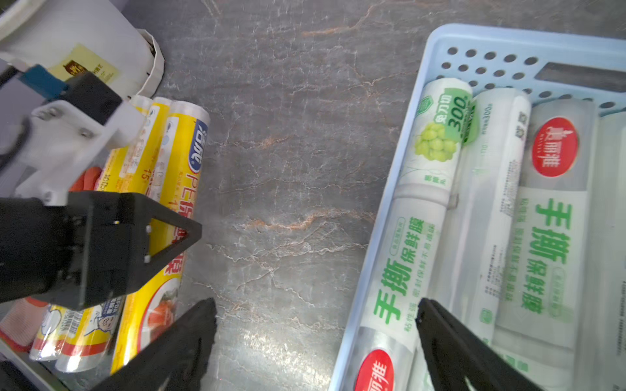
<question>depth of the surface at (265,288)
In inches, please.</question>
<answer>9.5 inches</answer>
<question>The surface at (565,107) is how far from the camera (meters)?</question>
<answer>0.187 meters</answer>
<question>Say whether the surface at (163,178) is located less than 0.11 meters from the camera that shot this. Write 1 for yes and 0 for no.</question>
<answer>0</answer>
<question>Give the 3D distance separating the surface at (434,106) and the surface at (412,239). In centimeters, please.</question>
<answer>12.0 centimeters</answer>
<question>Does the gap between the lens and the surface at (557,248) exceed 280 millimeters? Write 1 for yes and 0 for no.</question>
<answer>0</answer>
